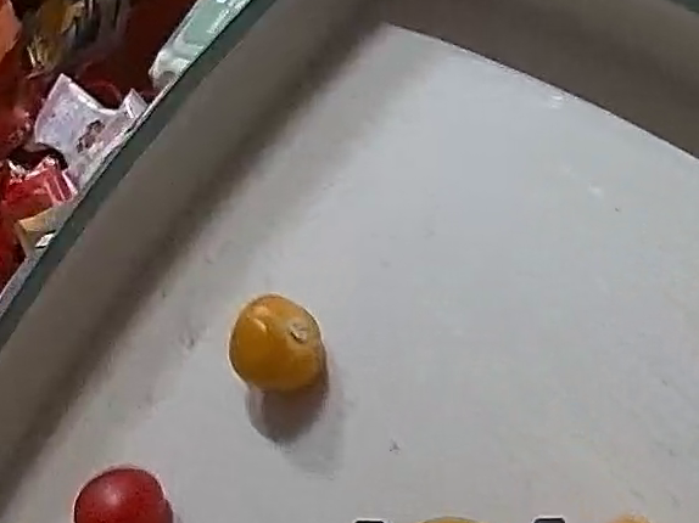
Between the shallow white tray at column 536, row 183 and the orange at column 273, row 342, the distance is 3 inches.
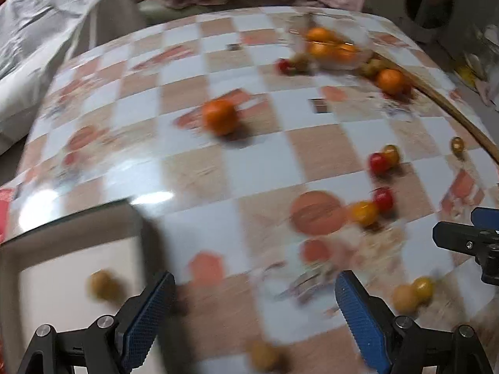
Between the red tomato at column 382, row 196 and the orange at column 220, row 118, the distance is 6 inches.
